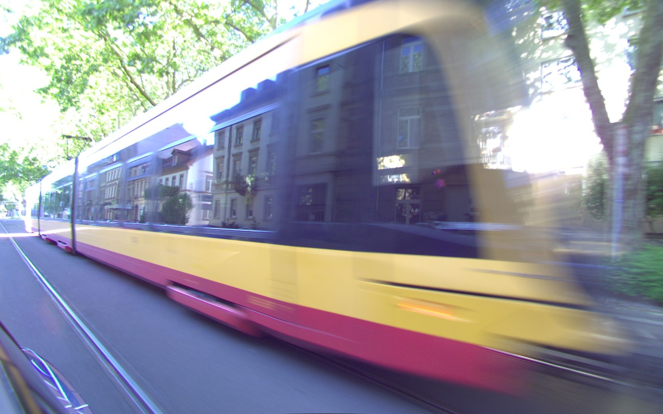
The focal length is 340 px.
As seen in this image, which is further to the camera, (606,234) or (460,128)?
(460,128)

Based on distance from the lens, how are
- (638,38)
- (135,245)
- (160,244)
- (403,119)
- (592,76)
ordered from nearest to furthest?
(638,38), (592,76), (403,119), (160,244), (135,245)

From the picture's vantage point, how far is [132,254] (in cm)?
623

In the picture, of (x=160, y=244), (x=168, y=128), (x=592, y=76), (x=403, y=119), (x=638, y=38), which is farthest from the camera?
(x=168, y=128)

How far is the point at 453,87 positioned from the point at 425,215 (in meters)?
0.77

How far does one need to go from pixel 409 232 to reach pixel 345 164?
712mm

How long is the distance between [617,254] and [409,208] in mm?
1077

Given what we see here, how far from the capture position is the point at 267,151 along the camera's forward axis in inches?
277

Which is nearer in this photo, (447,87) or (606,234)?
(606,234)

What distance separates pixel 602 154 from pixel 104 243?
8.86 m

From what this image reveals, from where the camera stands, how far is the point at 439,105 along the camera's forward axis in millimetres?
2079

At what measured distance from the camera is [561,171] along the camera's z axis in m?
1.82

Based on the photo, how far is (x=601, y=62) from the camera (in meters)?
1.79

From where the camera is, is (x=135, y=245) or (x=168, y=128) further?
(x=135, y=245)

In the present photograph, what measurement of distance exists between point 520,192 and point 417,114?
2.96 feet

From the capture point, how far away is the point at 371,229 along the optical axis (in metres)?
2.41

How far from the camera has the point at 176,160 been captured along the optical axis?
15.9ft

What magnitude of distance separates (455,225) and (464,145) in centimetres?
47

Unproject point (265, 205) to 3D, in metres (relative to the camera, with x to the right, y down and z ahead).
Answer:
(-1.39, -0.02, 7.92)

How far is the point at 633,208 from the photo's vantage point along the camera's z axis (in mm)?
1658

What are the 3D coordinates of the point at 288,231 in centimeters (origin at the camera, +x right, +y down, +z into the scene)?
(-33, 22, 303)

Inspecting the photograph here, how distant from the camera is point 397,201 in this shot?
233cm

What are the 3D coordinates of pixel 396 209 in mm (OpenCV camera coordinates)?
(469, 26, 2287)
